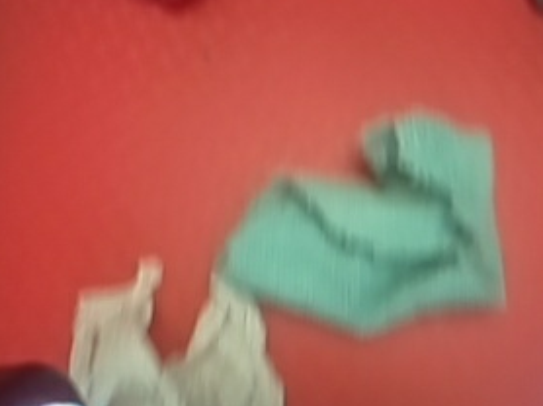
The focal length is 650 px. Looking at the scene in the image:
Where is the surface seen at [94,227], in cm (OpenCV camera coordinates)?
(-5.9, 0.8, 22.3)

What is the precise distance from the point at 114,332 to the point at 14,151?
80 mm

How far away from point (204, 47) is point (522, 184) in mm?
121

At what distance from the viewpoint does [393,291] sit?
0.634ft

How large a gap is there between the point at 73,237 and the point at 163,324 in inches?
1.68

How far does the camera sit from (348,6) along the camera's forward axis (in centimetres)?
22.8

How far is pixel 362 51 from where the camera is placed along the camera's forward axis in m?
0.225

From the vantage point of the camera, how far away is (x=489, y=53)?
22.1 cm

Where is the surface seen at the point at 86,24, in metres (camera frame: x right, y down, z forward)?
(-0.066, -0.064, 0.235)

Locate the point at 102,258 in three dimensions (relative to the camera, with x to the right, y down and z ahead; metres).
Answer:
(-0.056, 0.018, 0.221)

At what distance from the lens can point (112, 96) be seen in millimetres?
230

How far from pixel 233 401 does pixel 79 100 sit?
11.5cm

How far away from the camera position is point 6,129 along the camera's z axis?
232 millimetres

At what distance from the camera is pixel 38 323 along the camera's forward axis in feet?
0.721

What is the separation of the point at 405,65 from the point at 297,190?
65 mm

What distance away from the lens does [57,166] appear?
0.748 ft

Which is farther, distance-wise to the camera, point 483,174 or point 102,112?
point 102,112

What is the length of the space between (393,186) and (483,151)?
28mm

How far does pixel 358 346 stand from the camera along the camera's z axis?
20.8 centimetres
